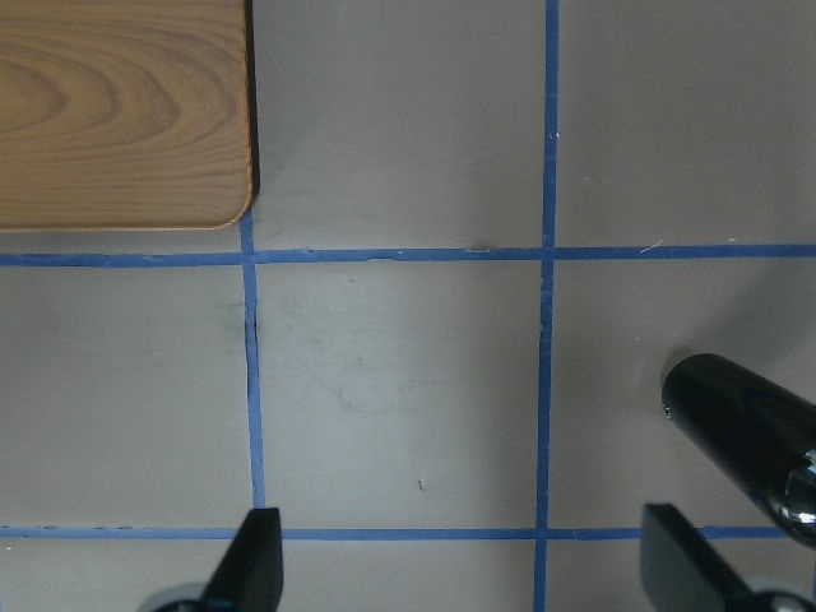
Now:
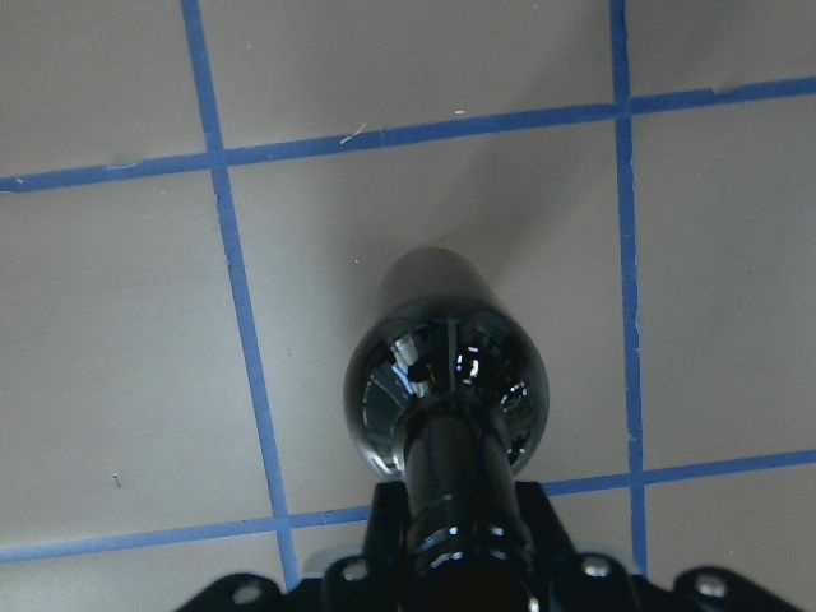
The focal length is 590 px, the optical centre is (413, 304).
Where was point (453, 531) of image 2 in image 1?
out of view
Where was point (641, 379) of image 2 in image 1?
out of view
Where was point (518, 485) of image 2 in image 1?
on the gripper
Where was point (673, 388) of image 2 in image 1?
out of view
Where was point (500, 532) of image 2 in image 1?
moved
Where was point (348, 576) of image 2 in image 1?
on the gripper
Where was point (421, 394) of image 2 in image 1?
out of view
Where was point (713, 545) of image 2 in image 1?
out of view
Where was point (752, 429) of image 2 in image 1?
out of view
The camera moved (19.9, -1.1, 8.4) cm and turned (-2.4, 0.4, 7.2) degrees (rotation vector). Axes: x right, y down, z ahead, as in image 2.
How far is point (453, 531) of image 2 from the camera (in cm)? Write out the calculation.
In image 1: out of view, so can't triangulate
Depth by eye ≈ 12.1 cm
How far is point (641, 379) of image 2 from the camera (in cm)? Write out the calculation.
In image 1: out of view, so can't triangulate
Depth by eye ≈ 41.0 cm
